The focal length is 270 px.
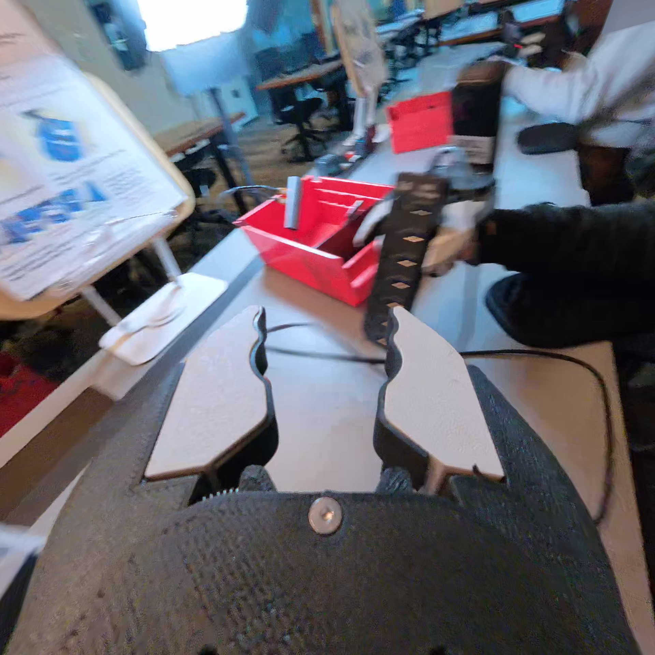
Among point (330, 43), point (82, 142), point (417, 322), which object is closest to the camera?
point (417, 322)

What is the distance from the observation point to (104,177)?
418mm

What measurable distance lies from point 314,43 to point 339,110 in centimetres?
113.2

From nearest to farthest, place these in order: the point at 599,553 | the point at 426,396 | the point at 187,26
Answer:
the point at 599,553
the point at 426,396
the point at 187,26

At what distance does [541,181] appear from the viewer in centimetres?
59.8

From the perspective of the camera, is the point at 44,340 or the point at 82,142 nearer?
the point at 82,142

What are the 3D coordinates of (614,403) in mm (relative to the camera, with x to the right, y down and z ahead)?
(293, 77, 280)

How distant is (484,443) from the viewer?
0.219ft

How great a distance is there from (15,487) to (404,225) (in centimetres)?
58.6

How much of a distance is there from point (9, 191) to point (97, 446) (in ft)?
1.150

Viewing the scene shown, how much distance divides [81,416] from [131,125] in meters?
0.470

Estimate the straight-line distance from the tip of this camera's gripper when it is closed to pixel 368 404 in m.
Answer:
0.225

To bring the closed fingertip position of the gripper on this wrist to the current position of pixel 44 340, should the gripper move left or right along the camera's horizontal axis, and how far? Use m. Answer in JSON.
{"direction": "left", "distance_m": 1.937}

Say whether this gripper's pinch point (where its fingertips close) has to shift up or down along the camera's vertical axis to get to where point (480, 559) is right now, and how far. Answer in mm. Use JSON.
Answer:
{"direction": "down", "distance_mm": 47}

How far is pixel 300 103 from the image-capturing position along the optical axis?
2995 millimetres

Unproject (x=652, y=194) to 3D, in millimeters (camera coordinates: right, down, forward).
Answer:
(876, -357, 740)

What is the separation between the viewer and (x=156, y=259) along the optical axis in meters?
2.398

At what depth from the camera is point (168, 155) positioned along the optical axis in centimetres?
158.6

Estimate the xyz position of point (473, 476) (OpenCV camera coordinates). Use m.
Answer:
(0.032, 0.033, 0.060)

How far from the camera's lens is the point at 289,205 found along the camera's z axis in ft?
1.865

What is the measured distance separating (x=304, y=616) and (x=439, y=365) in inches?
2.81

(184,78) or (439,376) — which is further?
(184,78)

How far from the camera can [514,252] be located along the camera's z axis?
0.330 metres

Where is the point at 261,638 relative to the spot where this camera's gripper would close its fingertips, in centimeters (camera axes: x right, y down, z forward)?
(-0.9, 5.1, -10.7)

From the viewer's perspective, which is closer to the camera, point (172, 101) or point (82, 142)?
point (82, 142)

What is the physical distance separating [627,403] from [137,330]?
737 millimetres

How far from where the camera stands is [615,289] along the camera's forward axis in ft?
1.094
